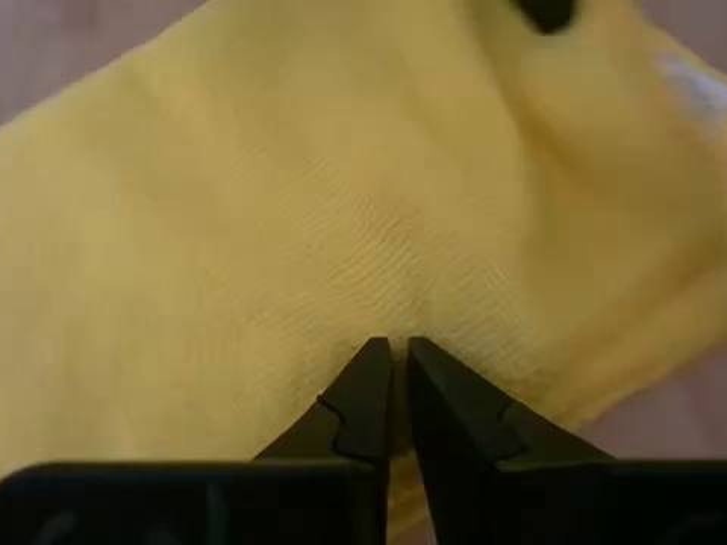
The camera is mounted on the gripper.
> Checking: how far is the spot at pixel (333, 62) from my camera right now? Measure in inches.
Roughly 5.5 in.
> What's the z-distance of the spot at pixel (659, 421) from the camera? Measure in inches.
Roughly 4.0 in.
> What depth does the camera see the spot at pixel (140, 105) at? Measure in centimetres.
Roughly 14.5 cm.
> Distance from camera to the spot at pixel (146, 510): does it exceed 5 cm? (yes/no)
No.
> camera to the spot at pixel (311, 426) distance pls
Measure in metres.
Roughly 0.066 m.
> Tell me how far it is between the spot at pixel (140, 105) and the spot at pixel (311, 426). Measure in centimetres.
Roughly 12.2 cm.
